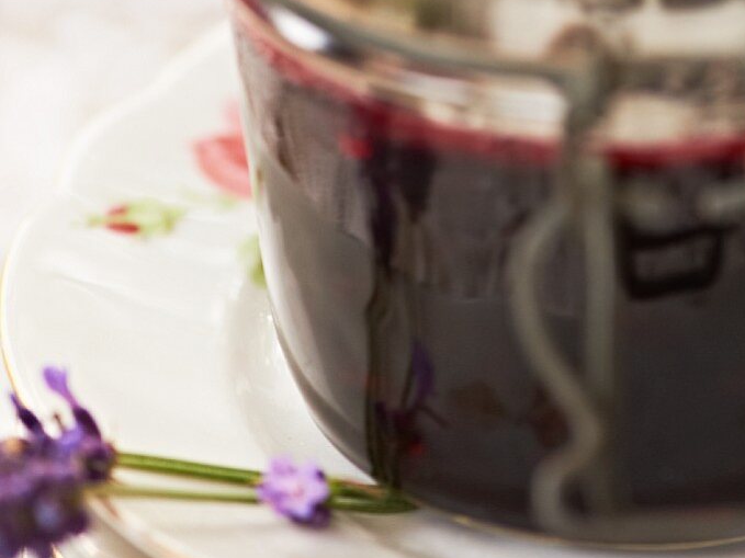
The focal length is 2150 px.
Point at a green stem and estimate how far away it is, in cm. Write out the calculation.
Position in the image: (250, 477)
Edge pixels: (117, 465), (414, 507)
Span in pixels = √((414 - 117)² + (507 - 465)²) = 300 px
Physical span ≈ 3.7 cm
Distance from the camera = focal length · physical span / span in pixels = 2150 · 3.7 / 300 = 26.5 cm
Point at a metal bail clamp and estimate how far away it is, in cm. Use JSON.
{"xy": [595, 373], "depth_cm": 23.9}
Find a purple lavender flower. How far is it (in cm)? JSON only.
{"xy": [296, 492], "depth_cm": 25.8}
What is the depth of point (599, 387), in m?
0.240
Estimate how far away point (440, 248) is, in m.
0.238
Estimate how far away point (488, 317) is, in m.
0.240
